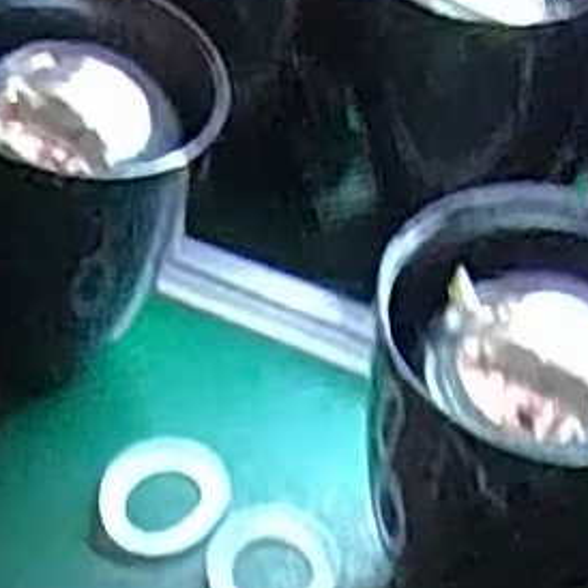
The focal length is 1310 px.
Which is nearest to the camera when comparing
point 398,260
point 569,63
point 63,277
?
point 398,260

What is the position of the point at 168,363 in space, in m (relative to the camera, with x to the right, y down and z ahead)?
(-0.067, 0.037, 0.705)

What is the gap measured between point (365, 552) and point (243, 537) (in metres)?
0.057

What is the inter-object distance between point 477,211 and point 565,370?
0.069 metres

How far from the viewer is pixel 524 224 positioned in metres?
0.510

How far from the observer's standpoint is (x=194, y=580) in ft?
2.009

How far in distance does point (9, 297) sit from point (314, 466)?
178 mm

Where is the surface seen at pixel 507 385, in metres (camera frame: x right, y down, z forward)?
(0.080, 0.034, 0.496)

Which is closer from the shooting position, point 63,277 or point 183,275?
point 63,277

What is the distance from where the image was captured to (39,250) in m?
0.591

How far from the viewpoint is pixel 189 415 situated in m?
0.696

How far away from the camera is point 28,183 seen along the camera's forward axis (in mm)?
548

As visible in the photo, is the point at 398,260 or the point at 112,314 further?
the point at 112,314

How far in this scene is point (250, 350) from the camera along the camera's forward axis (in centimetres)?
71.0

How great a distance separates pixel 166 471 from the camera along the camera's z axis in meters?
0.639

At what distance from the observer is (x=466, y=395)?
502 millimetres

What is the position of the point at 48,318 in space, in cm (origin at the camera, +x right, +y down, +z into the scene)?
(-11.6, 1.1, 62.7)

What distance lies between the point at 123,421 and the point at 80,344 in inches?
2.85

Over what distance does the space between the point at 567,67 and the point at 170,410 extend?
0.274 meters

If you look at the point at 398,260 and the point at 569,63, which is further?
the point at 569,63

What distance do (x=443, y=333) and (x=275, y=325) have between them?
226 millimetres

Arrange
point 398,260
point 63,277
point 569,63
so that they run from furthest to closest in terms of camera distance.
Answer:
point 569,63
point 63,277
point 398,260

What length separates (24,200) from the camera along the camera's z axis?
0.559 meters
